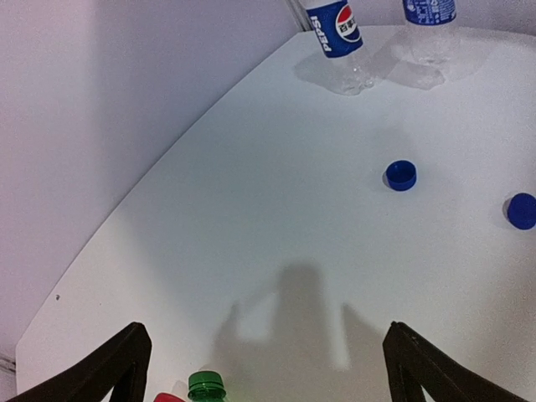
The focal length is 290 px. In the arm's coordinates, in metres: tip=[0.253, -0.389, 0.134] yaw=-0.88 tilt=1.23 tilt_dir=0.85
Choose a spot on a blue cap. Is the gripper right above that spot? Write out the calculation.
Blue cap: at (400, 173)
Where the gripper would land: (338, 377)
Error right in the image ~ 0.091 m
Error up in the image ~ 0.168 m
Image right, in the arm's axes = (cos(yaw), sin(yaw)) = (cos(-0.88), sin(-0.88)) = (0.637, -0.771)
Image up, in the arm's axes = (-sin(yaw), cos(yaw)) = (0.771, 0.637)
Move = error right * image right + error up * image up = 0.091 * (0.637, -0.771) + 0.168 * (0.771, 0.637) = (0.187, 0.037) m
Target = tip + move = (0.253, -0.389) + (0.187, 0.037) = (0.440, -0.352) m
Length of the move = sqrt(0.187**2 + 0.037**2) = 0.191 m
Lined up (within 0.02 m)? 0.191 >= 0.02, so no
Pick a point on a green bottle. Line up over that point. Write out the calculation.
Green bottle: at (205, 384)
Where the gripper would land: (338, 377)
Error right in the image ~ -0.105 m
Error up in the image ~ -0.003 m
Image right, in the arm's axes = (cos(yaw), sin(yaw)) = (cos(-0.88), sin(-0.88)) = (0.637, -0.771)
Image up, in the arm's axes = (-sin(yaw), cos(yaw)) = (0.771, 0.637)
Move = error right * image right + error up * image up = -0.105 * (0.637, -0.771) + (-0.003) * (0.771, 0.637) = (-0.069, 0.079) m
Target = tip + move = (0.253, -0.389) + (-0.069, 0.079) = (0.184, -0.310) m
Length of the move = sqrt((-0.069)**2 + 0.079**2) = 0.105 m
Lined up before moving (within 0.02 m)? 0.105 >= 0.02, so no
